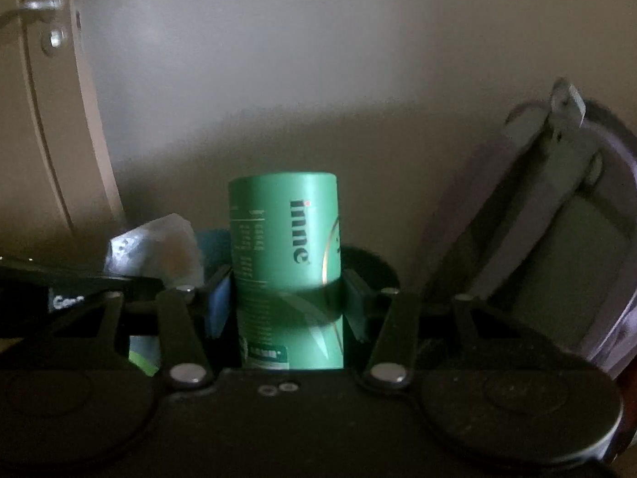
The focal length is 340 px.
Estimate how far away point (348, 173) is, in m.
0.50
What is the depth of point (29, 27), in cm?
39.9
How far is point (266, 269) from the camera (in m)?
0.11
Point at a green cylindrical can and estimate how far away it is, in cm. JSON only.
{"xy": [285, 223], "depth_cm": 11.2}
